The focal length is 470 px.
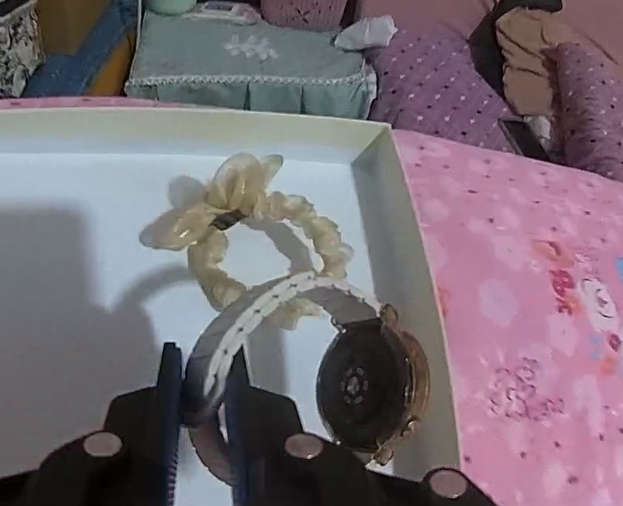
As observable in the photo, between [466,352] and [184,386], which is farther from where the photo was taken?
[466,352]

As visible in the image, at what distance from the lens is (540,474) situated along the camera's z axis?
0.19m

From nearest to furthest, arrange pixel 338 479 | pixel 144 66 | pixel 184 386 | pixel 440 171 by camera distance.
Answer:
1. pixel 338 479
2. pixel 184 386
3. pixel 440 171
4. pixel 144 66

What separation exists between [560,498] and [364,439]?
15.2 cm

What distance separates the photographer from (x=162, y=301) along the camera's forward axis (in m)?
0.21

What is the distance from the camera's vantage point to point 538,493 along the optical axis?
18.9 cm

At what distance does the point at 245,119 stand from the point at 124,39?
0.80 m

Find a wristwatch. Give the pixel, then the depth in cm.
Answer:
(368, 380), 12.6 cm

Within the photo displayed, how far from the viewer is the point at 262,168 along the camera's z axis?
0.22 m

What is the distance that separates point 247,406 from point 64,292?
5.89 inches

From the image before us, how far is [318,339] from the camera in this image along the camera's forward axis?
0.22m

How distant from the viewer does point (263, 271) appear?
230mm

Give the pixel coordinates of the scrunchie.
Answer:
(245, 210)

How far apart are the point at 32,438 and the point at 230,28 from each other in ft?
3.01

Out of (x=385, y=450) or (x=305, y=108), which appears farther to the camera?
(x=305, y=108)

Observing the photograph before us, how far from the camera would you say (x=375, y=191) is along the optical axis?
265 mm

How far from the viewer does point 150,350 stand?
0.644 feet

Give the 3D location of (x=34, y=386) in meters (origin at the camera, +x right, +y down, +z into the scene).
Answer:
(-0.117, 0.061, 0.173)

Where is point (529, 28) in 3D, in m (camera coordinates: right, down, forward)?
(0.499, -0.462, 0.864)
